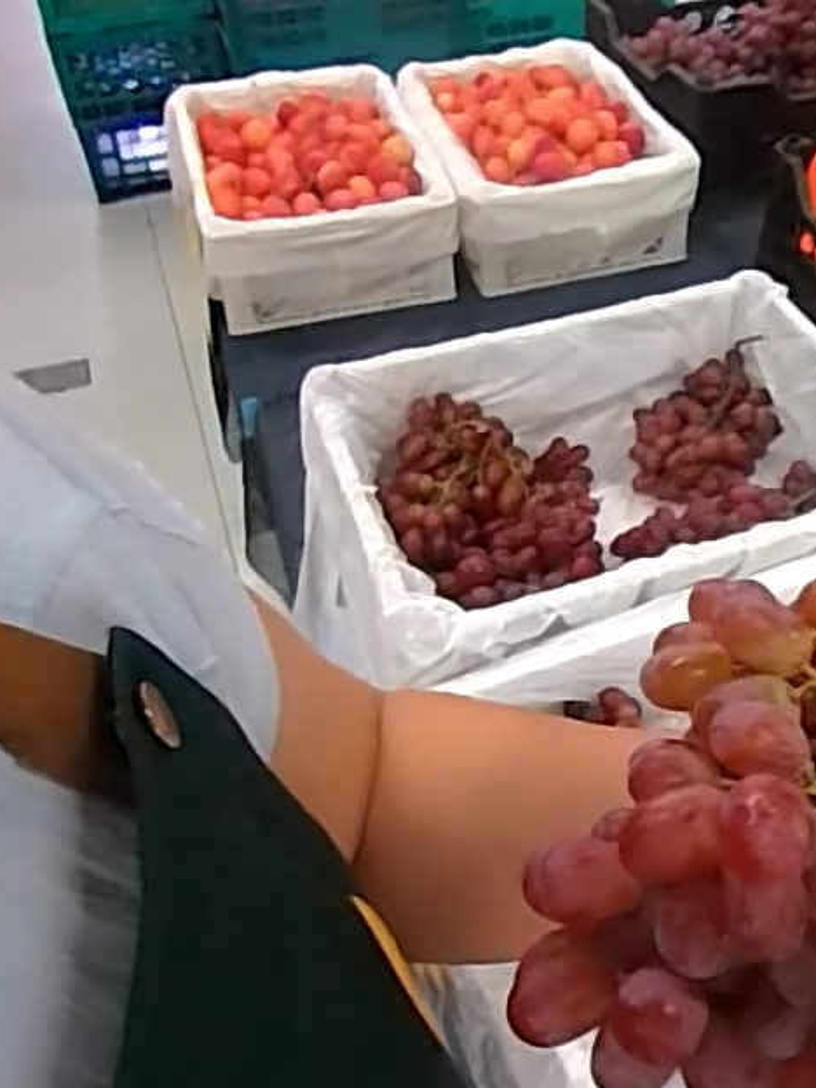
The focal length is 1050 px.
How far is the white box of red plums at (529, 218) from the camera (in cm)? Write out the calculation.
Opposite edges: (454, 191), (694, 146)
True span ≈ 30.8 cm
Span in pixels = √((694 - 454)² + (191 - 146)²) = 244 px
Depth = focal length × true span / span in pixels = 1050 × 30.8 / 244 = 132.5 cm
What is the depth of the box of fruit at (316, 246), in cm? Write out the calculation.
Opposite edges: (182, 211), (440, 167)
True span ≈ 32.1 cm
Span in pixels = √((440 - 182)² + (211 - 167)²) = 262 px
Depth = focal length × true span / span in pixels = 1050 × 32.1 / 262 = 128.6 cm
